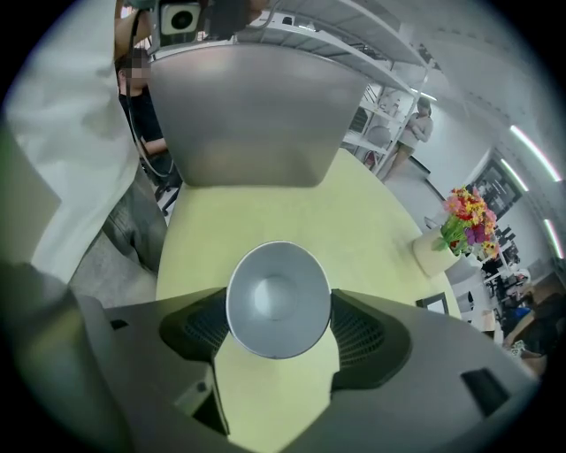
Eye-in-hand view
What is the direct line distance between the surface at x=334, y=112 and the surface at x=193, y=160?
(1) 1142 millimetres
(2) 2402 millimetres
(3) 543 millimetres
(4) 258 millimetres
4
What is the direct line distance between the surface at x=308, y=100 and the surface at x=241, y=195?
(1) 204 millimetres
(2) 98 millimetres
1
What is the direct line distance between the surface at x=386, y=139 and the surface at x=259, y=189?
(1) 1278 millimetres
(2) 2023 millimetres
2
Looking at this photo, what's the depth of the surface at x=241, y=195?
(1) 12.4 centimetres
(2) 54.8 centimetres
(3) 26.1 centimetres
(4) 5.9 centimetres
3
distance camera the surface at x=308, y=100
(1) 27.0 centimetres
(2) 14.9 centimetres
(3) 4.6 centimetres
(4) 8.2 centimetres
2
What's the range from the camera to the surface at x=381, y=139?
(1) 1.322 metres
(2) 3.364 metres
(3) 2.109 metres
1
